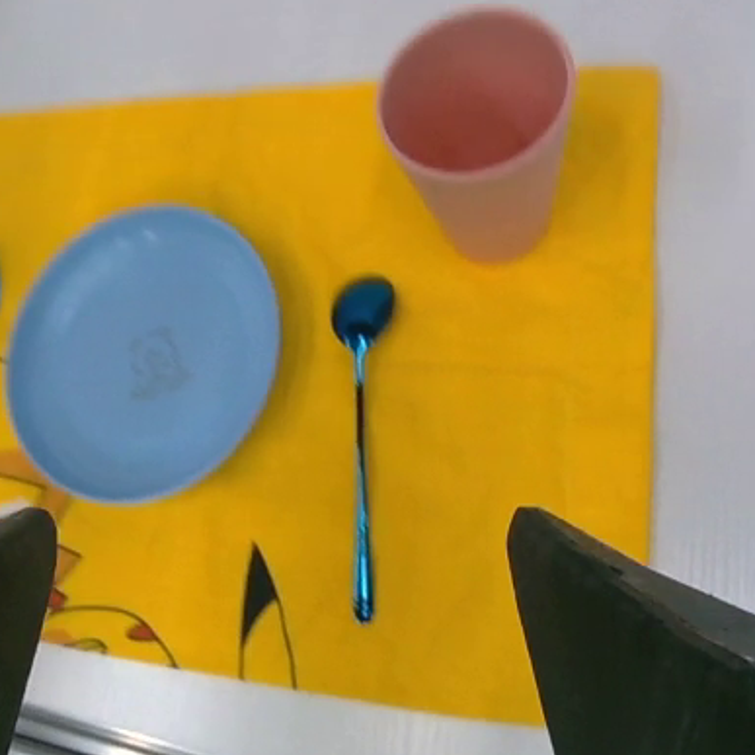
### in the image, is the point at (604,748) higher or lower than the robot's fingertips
Lower.

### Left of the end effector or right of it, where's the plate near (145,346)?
Left.

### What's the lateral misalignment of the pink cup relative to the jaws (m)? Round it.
0.10 meters right.

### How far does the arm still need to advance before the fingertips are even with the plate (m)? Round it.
0.29 meters.

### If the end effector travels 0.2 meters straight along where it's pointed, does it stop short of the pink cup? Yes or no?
Yes.

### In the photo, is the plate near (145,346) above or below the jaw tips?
Above.

